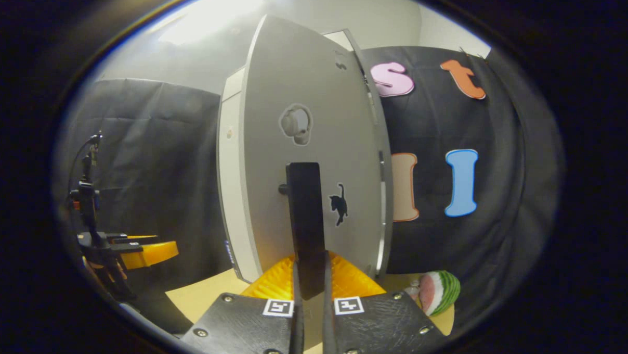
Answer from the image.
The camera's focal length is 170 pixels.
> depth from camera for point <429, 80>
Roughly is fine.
445 mm
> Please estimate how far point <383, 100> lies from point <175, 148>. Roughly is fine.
846 mm
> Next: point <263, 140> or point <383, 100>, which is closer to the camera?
point <263, 140>
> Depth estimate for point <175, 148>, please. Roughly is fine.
487 mm
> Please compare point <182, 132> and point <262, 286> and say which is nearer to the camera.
point <262, 286>
